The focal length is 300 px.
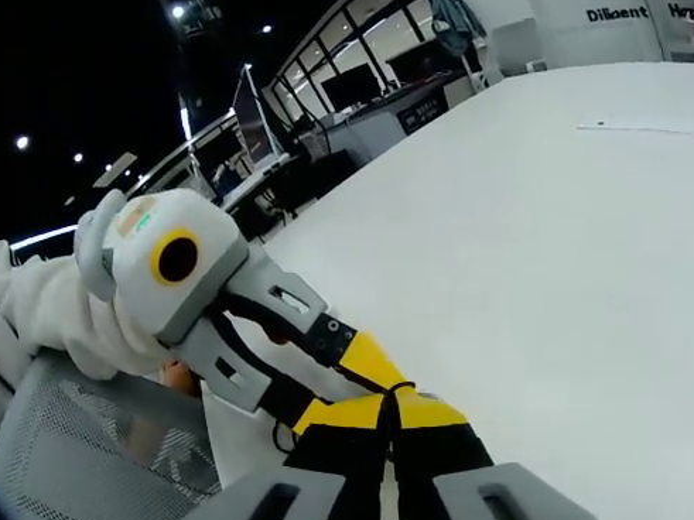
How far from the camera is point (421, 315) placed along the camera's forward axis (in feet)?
0.706

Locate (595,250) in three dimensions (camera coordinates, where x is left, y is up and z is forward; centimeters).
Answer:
(-17.4, 0.6, 15.8)

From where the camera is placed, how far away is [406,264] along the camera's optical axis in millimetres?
278

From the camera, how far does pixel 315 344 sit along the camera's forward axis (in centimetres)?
14.7

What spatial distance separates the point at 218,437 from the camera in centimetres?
22.0

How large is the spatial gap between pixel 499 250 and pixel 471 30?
2286 mm

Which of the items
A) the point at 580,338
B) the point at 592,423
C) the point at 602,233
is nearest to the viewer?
the point at 592,423

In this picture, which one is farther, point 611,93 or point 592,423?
point 611,93

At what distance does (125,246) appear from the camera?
10.8 centimetres

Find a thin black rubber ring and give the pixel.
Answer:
(400,385)

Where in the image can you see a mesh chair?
(84,458)

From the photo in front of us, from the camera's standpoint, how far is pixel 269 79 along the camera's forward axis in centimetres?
469.4

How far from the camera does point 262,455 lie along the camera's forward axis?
0.599 feet

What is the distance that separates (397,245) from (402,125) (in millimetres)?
1860

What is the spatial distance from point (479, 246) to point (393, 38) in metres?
3.897

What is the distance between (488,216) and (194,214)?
9.79 inches

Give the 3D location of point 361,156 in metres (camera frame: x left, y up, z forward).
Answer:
(-0.106, 0.856, 2.371)

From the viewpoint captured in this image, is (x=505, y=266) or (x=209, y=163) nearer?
(x=505, y=266)

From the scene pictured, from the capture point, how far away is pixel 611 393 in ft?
0.300
